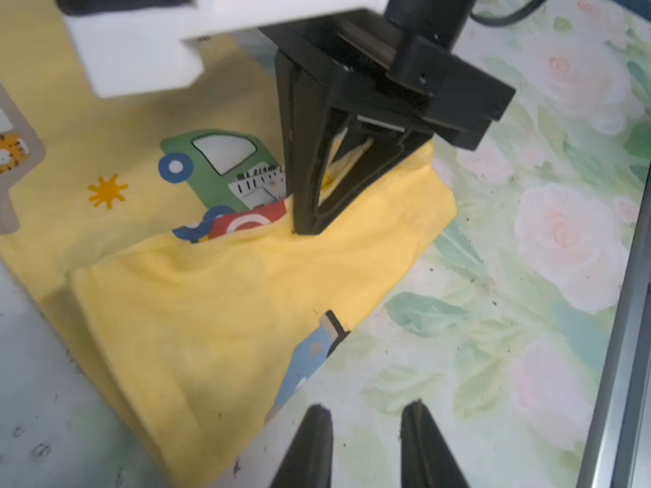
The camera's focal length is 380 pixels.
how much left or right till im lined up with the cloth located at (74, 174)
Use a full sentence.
Taken left-right from the claw, the cloth located at (74, 174) is located 15.2cm to the left.
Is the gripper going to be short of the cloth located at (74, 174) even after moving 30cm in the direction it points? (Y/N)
N.
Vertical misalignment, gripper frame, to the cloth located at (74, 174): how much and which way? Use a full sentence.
The TCP, moving up or down in the tool frame to center on the cloth located at (74, 174), needs to go 0.6cm up.
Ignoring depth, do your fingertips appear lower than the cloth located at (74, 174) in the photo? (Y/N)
Y.
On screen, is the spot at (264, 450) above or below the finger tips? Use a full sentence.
In the photo, the spot at (264, 450) is below the finger tips.
